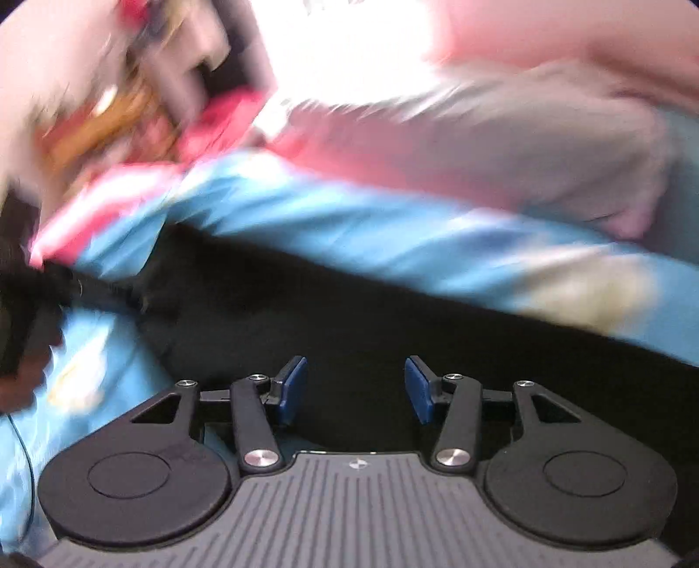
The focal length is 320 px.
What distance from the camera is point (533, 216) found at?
61.2 cm

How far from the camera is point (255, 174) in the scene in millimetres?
512

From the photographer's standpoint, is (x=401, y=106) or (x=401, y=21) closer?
(x=401, y=106)

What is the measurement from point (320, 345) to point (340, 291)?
1.94 inches

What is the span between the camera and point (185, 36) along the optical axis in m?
1.31

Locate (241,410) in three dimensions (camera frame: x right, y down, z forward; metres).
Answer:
(-0.029, 0.032, 0.076)

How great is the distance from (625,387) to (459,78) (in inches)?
34.50

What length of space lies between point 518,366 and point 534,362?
0.01 metres

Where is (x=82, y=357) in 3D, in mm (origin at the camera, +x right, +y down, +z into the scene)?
(-341, 89, 294)

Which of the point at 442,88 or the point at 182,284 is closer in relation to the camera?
the point at 182,284

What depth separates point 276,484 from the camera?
0.05m

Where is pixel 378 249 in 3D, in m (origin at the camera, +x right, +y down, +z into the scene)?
(0.019, -0.031, 0.280)

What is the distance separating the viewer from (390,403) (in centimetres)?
18.2

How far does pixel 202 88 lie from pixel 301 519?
7.826 feet

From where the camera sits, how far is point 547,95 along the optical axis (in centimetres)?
56.0

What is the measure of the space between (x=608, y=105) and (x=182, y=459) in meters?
0.85

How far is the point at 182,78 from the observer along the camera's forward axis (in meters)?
1.61

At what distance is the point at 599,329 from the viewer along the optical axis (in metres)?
0.17

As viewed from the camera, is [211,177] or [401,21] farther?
[401,21]

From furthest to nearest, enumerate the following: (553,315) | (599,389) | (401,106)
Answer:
(401,106), (553,315), (599,389)

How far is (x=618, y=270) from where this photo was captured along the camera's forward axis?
0.19 m

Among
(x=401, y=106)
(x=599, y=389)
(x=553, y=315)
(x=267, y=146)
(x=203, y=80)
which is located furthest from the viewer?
(x=203, y=80)

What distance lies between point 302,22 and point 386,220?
207.3 cm
